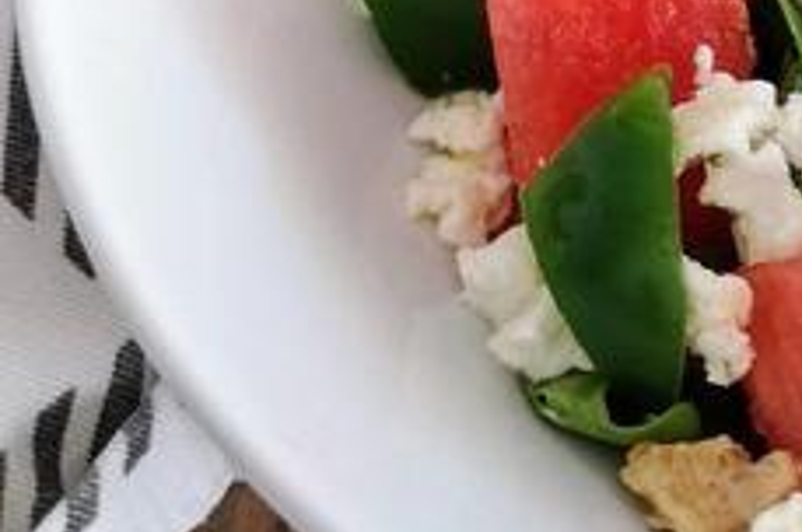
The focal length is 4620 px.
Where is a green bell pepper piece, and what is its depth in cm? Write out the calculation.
Position in the image: (618, 239)
Edge pixels: (607, 103), (628, 393)
Size in pixels = sqrt((628 - 607)**2 + (393 - 103)**2) = 291 px
Real size ~ 2.6 cm
Depth = focal length * real size / size in pixels = 4620 * 2.6 / 291 = 41.3 cm
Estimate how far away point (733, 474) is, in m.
0.41
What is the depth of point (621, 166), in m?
0.42
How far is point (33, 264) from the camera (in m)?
0.46
